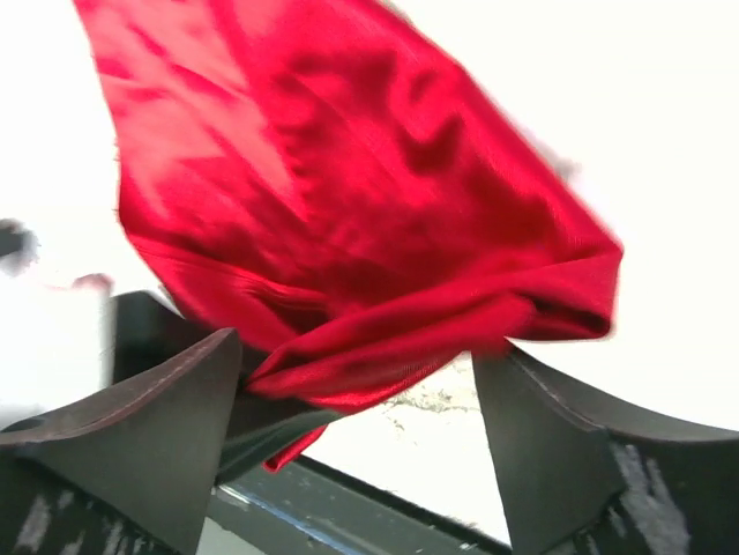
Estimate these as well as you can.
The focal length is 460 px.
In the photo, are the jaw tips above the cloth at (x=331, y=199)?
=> Nope
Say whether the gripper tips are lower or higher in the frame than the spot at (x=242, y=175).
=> Lower
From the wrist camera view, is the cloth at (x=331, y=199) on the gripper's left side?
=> Yep
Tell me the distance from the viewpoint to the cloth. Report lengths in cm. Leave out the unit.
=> 21.2
